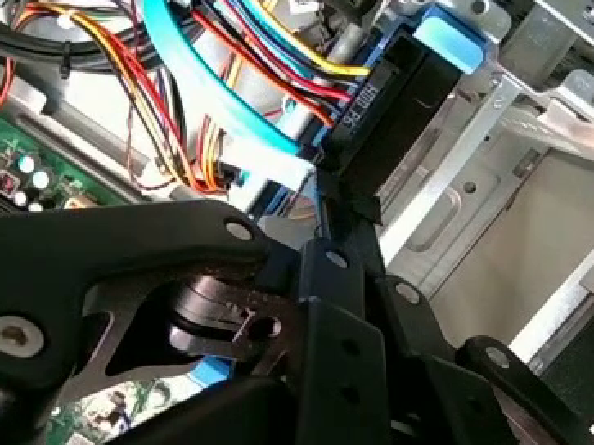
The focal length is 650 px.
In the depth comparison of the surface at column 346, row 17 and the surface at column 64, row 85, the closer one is the surface at column 346, row 17.
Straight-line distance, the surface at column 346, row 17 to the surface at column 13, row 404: 223 mm.
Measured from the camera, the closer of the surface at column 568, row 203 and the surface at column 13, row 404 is the surface at column 13, row 404.
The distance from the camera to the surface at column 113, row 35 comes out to 253 mm.
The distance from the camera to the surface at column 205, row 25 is 159 mm.
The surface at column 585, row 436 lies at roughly 107 mm from the camera.
